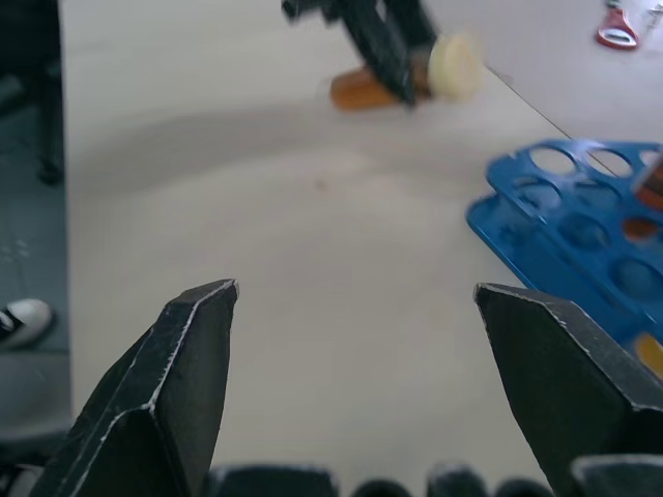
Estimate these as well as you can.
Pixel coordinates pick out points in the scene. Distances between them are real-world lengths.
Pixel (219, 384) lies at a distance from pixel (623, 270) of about 22.4 cm.
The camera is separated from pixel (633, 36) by 46.1 cm.
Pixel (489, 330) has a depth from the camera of 9.6 cm.
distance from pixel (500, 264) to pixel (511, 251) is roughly 1.1 cm
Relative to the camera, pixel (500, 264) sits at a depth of 26.4 cm.
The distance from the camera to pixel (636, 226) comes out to 23.0 cm.
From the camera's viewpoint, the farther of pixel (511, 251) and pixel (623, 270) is pixel (511, 251).
